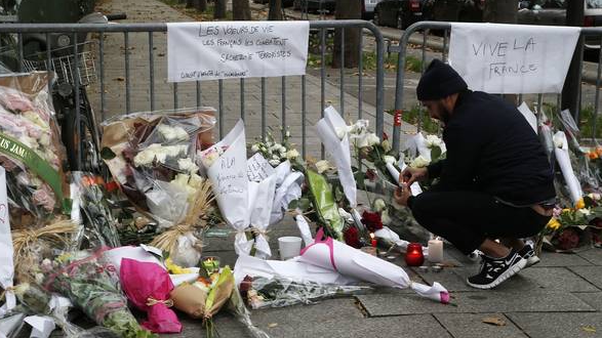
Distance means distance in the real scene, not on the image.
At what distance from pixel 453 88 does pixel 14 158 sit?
2.39 m

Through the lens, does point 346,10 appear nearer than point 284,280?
No

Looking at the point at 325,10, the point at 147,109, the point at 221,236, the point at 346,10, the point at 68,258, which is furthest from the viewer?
the point at 325,10

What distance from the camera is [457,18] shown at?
24.5m

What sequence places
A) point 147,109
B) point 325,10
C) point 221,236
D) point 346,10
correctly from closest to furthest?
point 221,236
point 147,109
point 346,10
point 325,10

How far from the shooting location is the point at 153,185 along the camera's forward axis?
201 inches

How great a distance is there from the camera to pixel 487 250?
491 centimetres

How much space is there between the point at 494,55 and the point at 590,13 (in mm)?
11742

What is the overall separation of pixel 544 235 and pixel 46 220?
10.0ft

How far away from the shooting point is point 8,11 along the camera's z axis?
904cm

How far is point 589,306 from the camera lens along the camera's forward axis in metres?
4.64

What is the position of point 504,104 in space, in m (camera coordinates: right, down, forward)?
(1.14, -0.36, 4.92)

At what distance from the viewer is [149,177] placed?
514 centimetres

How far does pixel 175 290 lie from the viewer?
14.4 feet

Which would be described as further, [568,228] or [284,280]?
[568,228]

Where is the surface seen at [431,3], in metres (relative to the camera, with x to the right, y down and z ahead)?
(3.79, -4.82, 25.51)

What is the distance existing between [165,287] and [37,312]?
0.62 m

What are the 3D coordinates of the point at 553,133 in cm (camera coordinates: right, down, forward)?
(177, -25, 615)

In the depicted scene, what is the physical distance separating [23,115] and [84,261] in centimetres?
104

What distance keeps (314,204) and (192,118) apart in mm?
936

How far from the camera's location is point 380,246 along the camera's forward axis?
5668 mm

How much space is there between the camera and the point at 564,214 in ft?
18.5

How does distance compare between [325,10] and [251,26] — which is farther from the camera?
[325,10]
